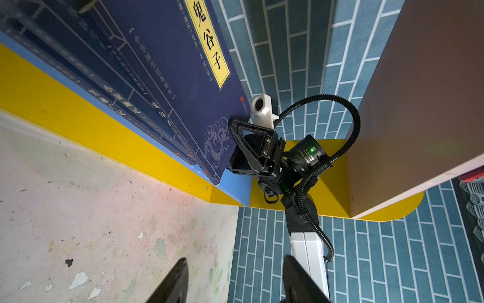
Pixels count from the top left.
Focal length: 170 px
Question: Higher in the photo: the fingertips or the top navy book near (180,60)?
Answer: the top navy book near (180,60)

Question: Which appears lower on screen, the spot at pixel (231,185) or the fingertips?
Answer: the fingertips

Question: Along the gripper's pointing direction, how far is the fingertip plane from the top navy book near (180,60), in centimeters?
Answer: 10.1 centimeters

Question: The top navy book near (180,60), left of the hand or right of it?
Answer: left

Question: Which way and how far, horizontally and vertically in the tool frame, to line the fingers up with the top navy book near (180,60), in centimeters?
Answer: 4.7 centimeters to the left / 9.5 centimeters up

